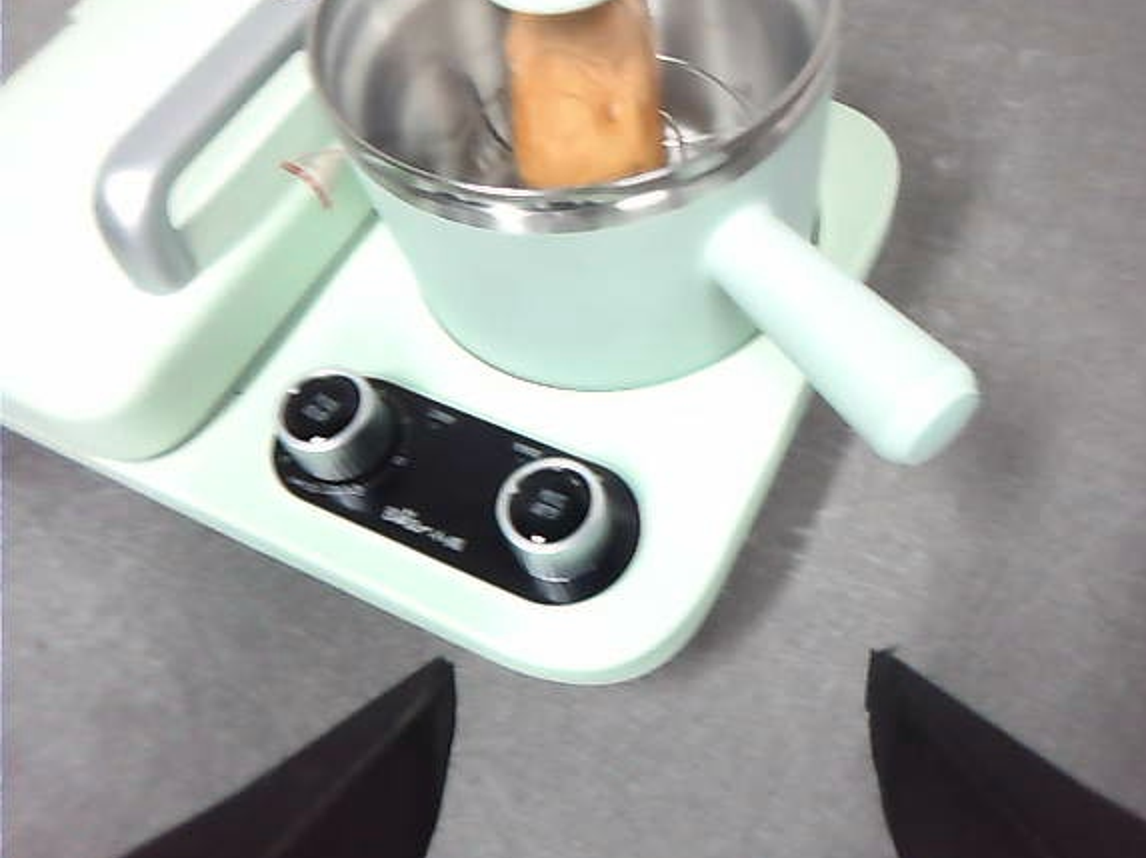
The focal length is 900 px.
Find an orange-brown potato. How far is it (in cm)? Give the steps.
Position in the image: (583, 95)
Edge pixels: (512, 96), (659, 84)
Apparent size = sqrt((659 - 512)^2 + (96 - 84)^2) = 147 px
Physical size: about 4.5 cm
Distance from the camera = focal length * physical size / apparent size = 900 * 4.5 / 147 = 27.6 cm
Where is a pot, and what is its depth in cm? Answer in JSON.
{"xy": [601, 255], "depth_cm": 25.1}
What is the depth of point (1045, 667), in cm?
31.1
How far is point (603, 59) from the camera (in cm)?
26.3
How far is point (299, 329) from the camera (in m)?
0.334
